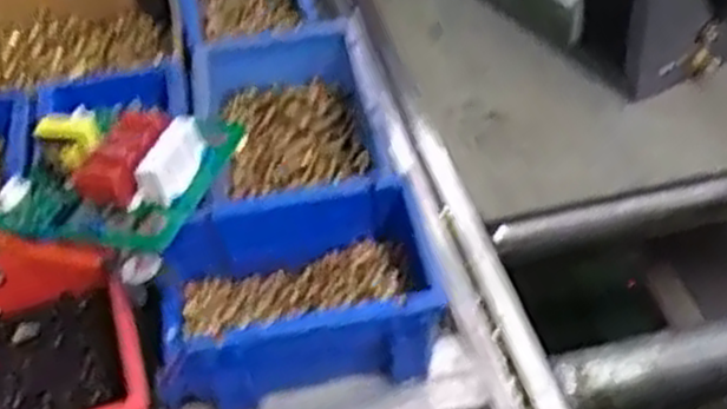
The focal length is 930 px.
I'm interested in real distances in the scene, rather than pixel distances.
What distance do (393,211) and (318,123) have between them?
0.153 m

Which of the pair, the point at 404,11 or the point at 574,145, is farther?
the point at 404,11

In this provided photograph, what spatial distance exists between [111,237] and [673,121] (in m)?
0.428

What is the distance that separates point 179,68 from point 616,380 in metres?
0.368

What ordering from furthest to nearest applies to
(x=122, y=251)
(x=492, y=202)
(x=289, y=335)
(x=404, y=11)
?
(x=404, y=11)
(x=492, y=202)
(x=122, y=251)
(x=289, y=335)

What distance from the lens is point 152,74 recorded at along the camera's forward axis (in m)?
0.663

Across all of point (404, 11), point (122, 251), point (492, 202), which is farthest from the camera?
point (404, 11)

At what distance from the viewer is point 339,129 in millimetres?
670

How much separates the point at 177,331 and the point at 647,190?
35.4 cm

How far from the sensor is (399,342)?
1.617ft

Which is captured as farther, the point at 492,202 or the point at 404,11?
the point at 404,11

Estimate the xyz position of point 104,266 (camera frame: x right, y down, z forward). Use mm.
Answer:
(-149, 36, 539)

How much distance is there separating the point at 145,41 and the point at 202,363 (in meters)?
0.424

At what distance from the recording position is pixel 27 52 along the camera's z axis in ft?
2.573

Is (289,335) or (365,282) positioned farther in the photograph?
(365,282)

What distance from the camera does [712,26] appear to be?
0.735 metres

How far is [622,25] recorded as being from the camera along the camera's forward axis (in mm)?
713

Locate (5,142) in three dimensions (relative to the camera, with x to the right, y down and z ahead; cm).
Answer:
(-24.9, -4.3, 65.2)

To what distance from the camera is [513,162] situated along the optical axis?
69.2 cm

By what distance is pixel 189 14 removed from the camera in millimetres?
721

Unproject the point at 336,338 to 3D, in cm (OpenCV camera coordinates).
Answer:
(-1.4, 7.2, 49.7)

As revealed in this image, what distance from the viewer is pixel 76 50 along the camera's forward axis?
31.06 inches

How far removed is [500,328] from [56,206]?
11.02 inches
